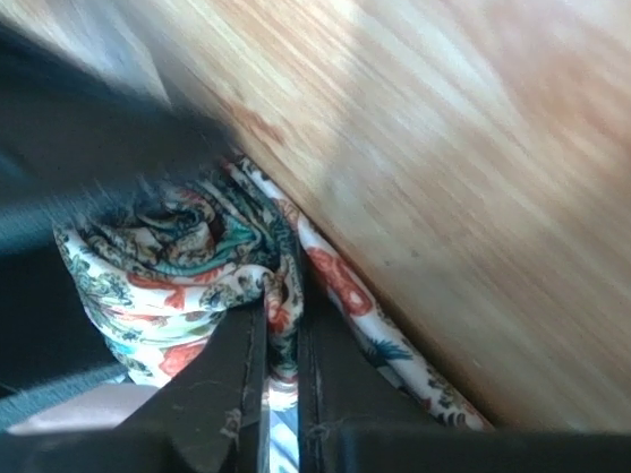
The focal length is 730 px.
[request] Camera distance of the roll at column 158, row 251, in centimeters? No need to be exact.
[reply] 13 cm
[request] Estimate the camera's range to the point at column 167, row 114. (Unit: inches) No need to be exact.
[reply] 5 in
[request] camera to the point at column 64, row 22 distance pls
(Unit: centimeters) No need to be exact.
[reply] 20 cm
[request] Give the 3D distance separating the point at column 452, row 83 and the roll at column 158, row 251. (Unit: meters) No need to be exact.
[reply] 0.08 m
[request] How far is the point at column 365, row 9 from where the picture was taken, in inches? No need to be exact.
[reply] 3 in
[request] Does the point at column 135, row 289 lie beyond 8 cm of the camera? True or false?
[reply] true
